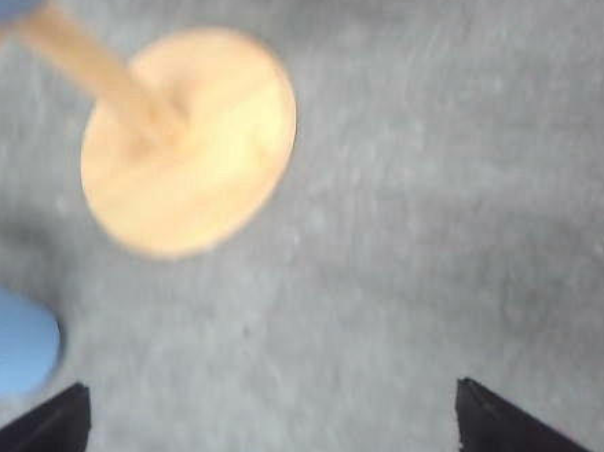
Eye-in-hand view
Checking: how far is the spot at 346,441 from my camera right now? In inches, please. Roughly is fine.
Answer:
12
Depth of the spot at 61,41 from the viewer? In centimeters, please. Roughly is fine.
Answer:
28
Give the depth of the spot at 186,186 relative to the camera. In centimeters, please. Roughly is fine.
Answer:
36
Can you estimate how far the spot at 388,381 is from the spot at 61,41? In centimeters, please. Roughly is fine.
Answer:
22
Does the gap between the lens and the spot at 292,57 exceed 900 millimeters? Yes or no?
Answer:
No.
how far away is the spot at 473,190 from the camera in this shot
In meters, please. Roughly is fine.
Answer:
0.31
